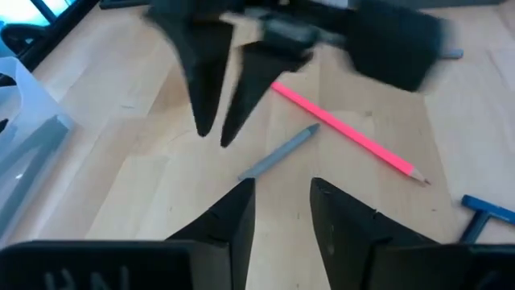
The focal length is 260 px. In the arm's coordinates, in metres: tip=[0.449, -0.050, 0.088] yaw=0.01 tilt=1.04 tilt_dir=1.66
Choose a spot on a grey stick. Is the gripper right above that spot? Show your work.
Grey stick: pixel (278, 153)
Where the gripper would land: (293, 257)
Error right in the image ≈ -0.007 m
Error up in the image ≈ 0.087 m
Image right, in the arm's axes = (cos(yaw), sin(yaw)) = (cos(0.01), sin(0.01)) = (1.000, 0.010)
Image up, in the arm's axes = (-sin(yaw), cos(yaw)) = (-0.010, 1.000)
Move = error right * image right + error up * image up = -0.007 * (1.000, 0.010) + 0.087 * (-0.010, 1.000) = (-0.008, 0.087) m
Target = tip + move = (0.449, -0.050) + (-0.008, 0.087) = (0.441, 0.037) m
Distance to move = sqrt((-0.008)^2 + 0.087^2) = 0.087 m
Lined up (within 0.02 m)? 0.087 >= 0.02, so no
